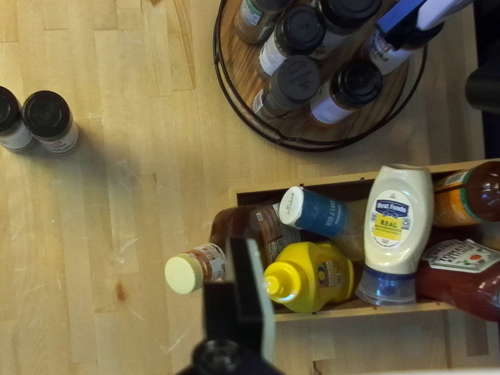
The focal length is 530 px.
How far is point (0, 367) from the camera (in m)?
0.60
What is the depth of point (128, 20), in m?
0.62
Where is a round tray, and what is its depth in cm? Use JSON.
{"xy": [295, 133], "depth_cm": 61.4}
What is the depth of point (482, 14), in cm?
86.1
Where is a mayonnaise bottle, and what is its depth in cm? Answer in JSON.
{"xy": [400, 197], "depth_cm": 50.8}
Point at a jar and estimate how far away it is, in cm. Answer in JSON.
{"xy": [353, 87], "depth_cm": 50.7}
